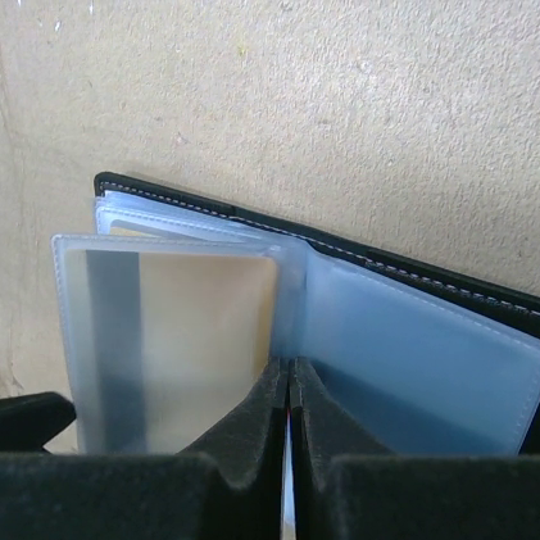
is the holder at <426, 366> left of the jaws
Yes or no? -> No
